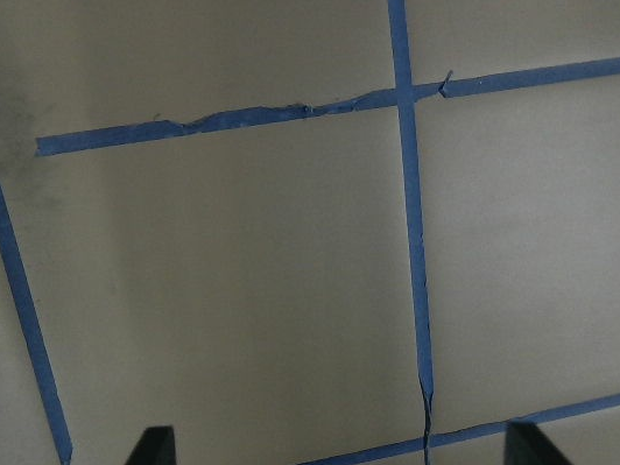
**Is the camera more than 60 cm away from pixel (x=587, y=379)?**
no

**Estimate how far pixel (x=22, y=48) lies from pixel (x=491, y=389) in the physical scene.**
approx. 36.4 cm

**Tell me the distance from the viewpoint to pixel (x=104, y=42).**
approx. 28.9 cm

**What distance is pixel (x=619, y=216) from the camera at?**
approx. 36.7 cm

